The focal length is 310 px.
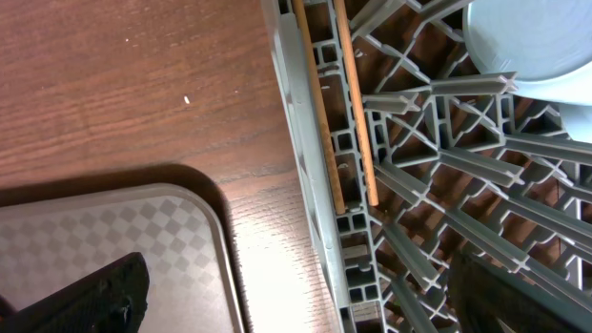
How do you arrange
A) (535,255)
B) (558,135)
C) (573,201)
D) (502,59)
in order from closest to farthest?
1. (502,59)
2. (558,135)
3. (573,201)
4. (535,255)

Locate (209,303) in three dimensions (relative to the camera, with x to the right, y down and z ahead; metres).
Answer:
(-0.080, 0.127, 0.284)

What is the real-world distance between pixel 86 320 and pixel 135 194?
8.15 inches

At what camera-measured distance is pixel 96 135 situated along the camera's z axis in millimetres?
252

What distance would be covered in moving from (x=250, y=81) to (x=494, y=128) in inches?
7.67

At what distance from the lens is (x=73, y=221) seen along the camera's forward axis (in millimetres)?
263

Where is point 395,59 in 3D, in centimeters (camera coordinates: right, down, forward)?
(7.4, -8.0, 23.2)

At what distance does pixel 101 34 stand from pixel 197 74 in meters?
0.080

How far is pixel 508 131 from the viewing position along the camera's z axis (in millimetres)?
244

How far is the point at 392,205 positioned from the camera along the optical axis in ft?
0.882

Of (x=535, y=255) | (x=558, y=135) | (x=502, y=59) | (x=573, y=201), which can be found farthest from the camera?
(x=535, y=255)

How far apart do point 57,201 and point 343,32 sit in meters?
0.270

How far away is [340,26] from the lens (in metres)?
0.215

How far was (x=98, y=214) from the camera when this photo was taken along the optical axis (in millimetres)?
262

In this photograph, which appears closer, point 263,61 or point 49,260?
point 263,61

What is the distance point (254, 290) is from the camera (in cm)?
28.6

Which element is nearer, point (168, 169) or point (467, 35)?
point (467, 35)

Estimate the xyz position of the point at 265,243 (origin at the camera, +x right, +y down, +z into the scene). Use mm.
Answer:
(-27, 69, 276)

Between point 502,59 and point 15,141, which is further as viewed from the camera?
point 15,141

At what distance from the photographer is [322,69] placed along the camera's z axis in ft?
0.746

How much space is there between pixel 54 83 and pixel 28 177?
0.279 feet

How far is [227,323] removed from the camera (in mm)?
289
